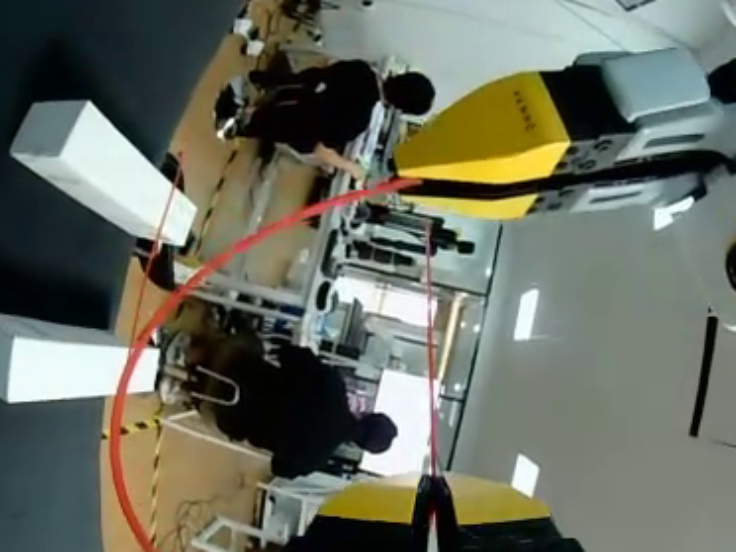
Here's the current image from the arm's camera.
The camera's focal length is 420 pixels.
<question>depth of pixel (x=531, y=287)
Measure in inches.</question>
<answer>about 190.9 inches</answer>
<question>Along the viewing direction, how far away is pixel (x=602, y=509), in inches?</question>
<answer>about 77.3 inches</answer>
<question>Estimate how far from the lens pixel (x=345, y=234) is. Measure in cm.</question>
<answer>about 219.6 centimeters</answer>
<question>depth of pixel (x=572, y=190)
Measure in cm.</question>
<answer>about 13.0 centimeters</answer>
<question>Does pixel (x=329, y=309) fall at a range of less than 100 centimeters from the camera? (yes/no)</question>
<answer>no</answer>
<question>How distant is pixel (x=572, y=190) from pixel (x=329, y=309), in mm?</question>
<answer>about 1972 millimeters</answer>
